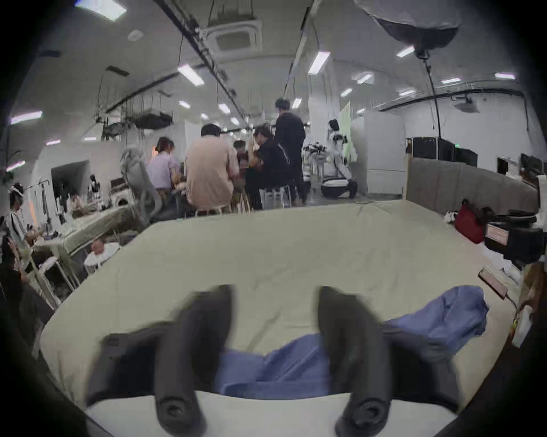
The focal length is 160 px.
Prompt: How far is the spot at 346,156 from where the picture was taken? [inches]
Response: around 116.0 inches

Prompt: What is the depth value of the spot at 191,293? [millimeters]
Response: around 385 millimeters

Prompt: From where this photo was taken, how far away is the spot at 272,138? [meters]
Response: around 1.866 meters

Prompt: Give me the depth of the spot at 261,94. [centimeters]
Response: around 578.5 centimeters

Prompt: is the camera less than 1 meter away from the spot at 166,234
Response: yes

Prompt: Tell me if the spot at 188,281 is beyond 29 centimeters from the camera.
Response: yes

